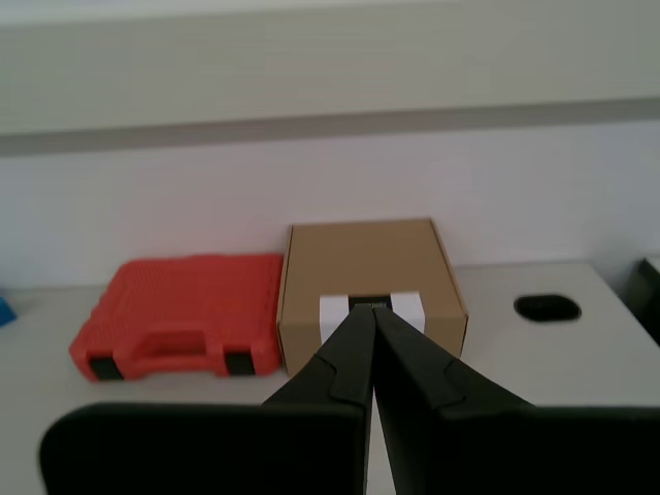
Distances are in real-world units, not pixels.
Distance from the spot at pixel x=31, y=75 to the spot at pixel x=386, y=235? 0.457 m
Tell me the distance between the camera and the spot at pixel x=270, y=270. 0.610 m
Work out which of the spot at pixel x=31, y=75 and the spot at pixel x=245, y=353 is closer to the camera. the spot at pixel x=31, y=75
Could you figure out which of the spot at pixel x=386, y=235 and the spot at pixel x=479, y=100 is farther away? the spot at pixel x=386, y=235
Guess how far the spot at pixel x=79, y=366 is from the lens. 0.518 m
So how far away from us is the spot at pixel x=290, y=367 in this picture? 0.527 m
